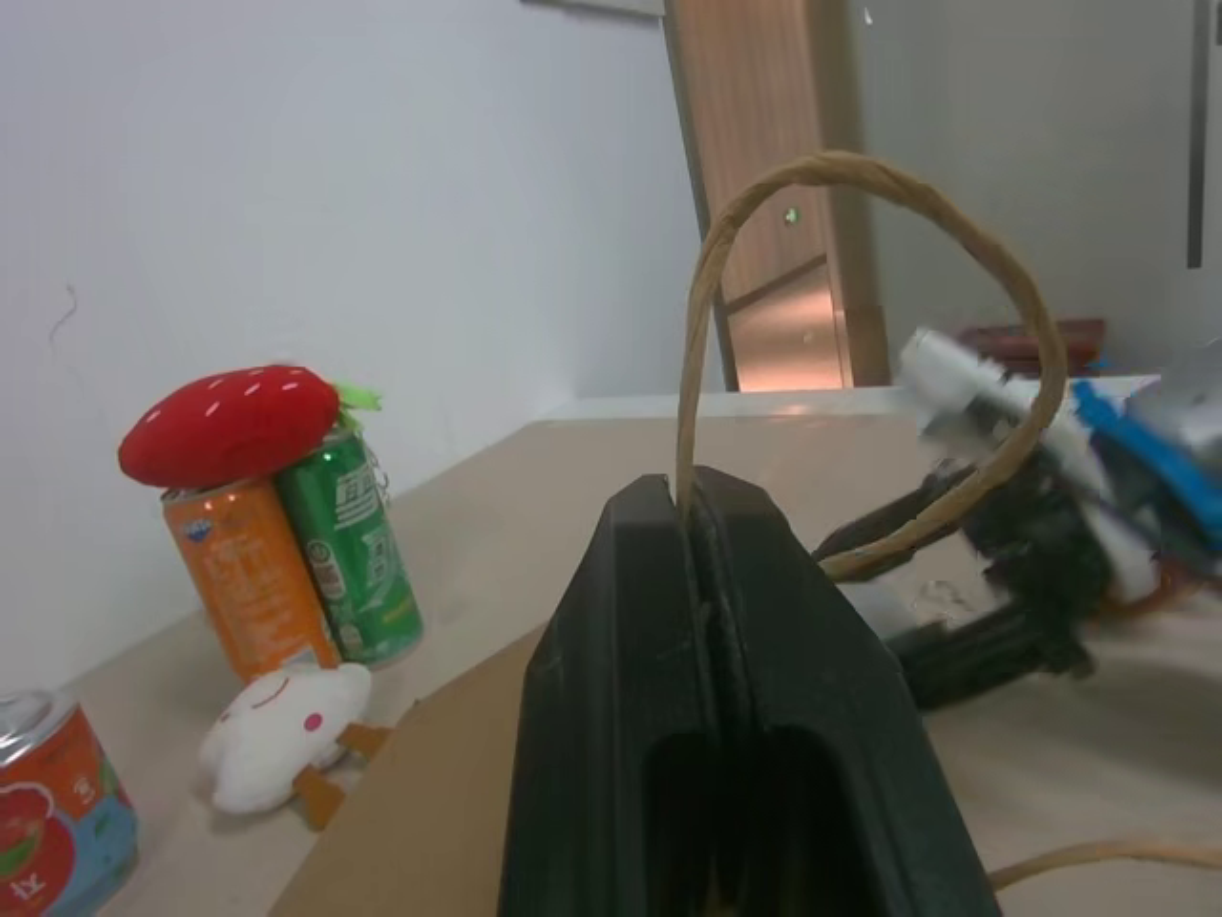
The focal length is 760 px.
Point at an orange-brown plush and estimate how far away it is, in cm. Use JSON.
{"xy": [235, 425], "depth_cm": 38.7}
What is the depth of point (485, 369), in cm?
86.0
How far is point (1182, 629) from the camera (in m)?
0.328
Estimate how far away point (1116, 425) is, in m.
0.236
